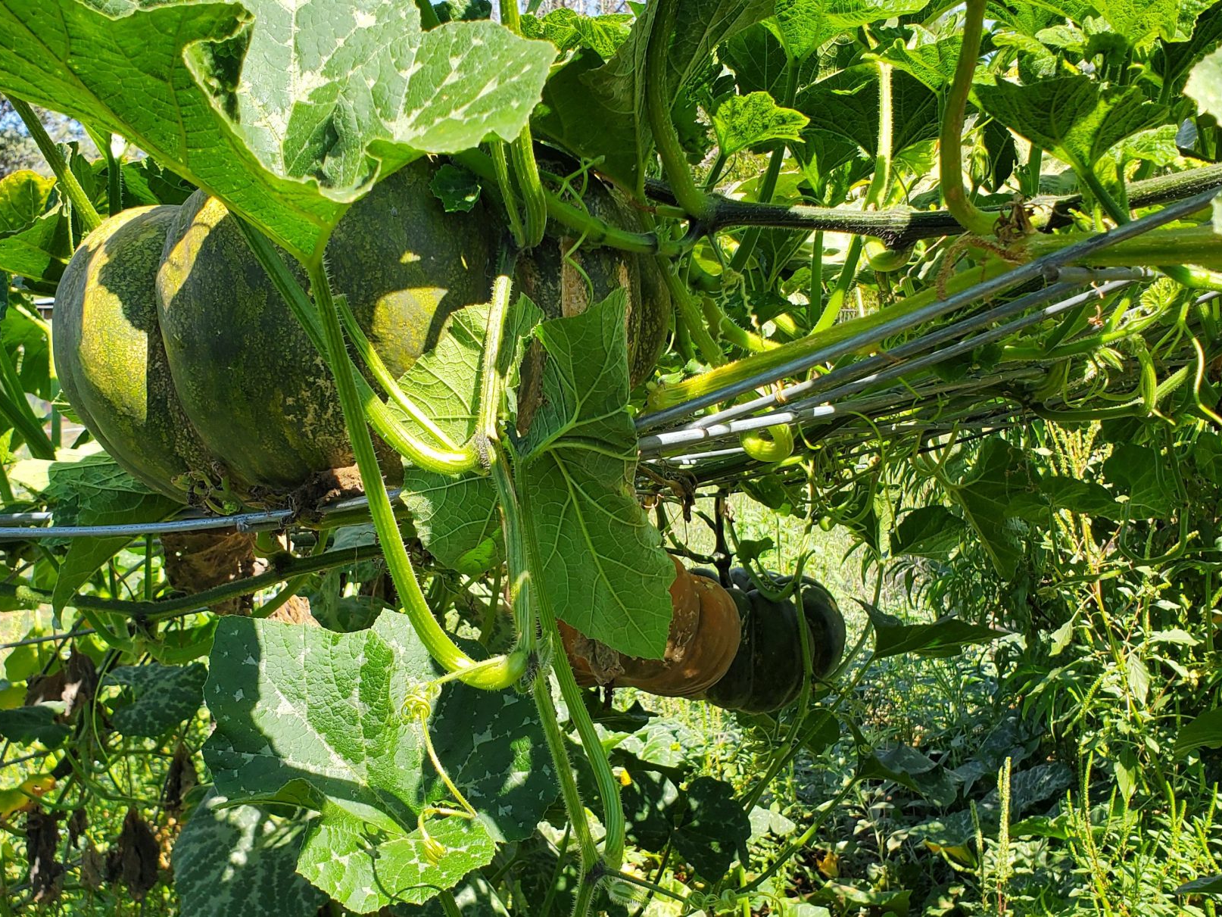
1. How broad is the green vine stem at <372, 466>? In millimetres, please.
Best guess: 10 mm.
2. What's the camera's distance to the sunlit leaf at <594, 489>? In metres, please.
It's roughly 0.708 m from the lens.
